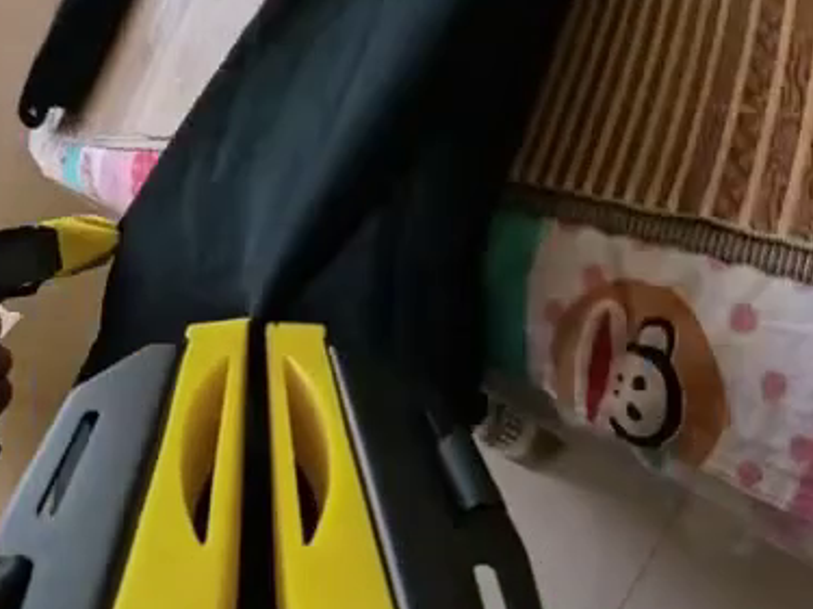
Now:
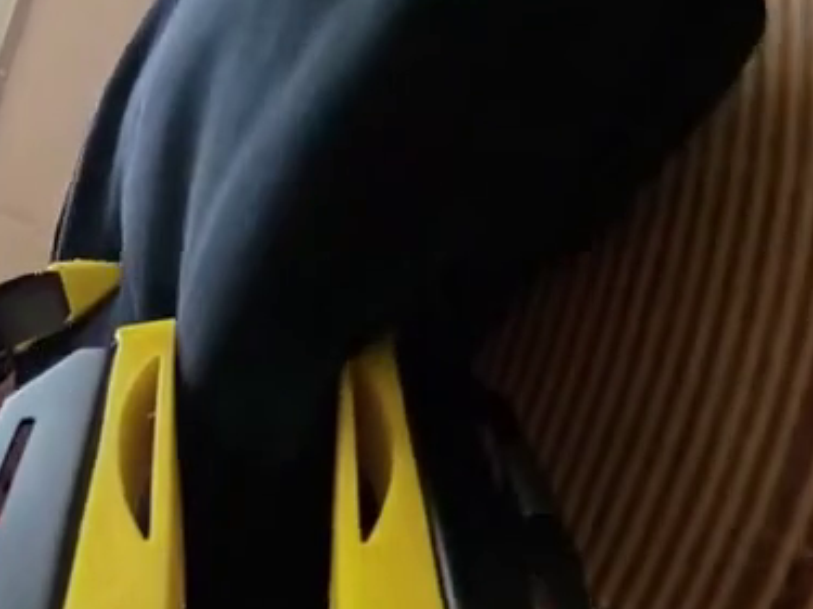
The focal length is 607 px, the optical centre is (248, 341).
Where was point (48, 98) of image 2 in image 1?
out of view
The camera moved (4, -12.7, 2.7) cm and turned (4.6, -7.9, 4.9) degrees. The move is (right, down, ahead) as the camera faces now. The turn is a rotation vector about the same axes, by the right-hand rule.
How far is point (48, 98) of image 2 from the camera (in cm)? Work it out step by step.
Same point in image 1: out of view, so can't triangulate
Depth by eye ≈ 135.0 cm
